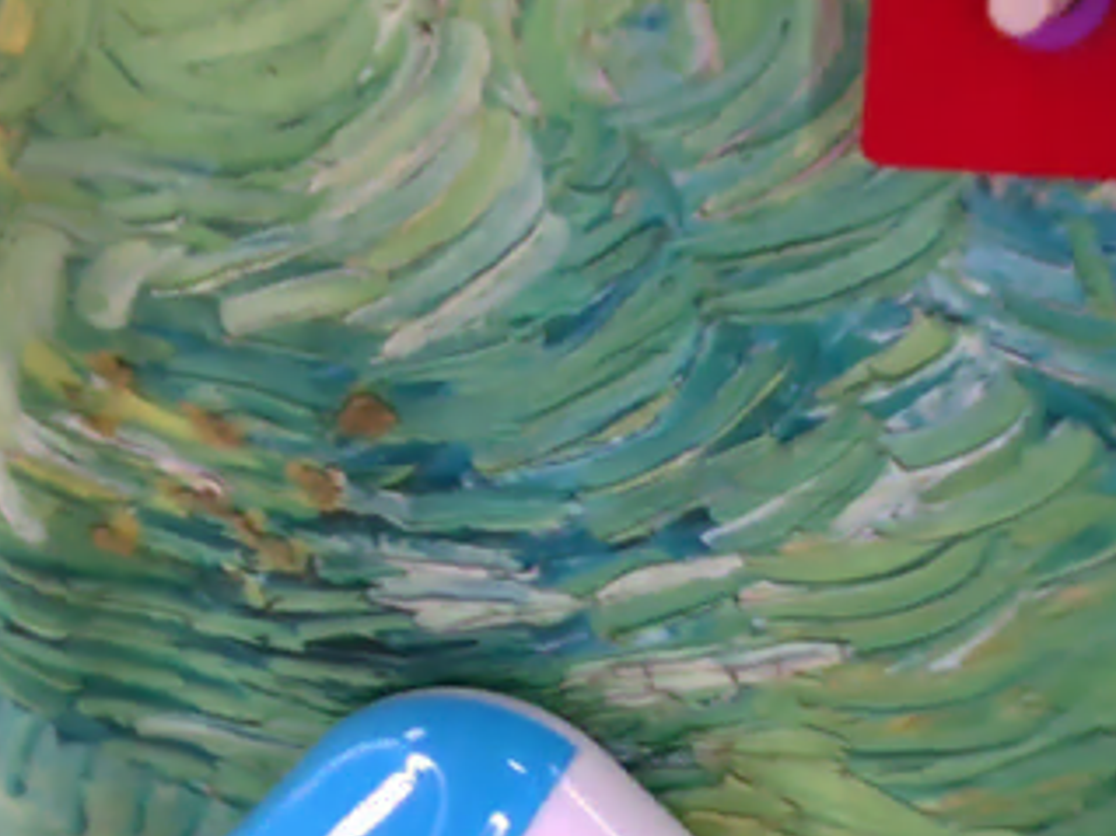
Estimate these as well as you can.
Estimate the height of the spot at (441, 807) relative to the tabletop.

approx. 2.3 centimeters

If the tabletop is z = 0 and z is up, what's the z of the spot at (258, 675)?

approx. 0.0 centimeters

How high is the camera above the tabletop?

approx. 30.4 centimeters

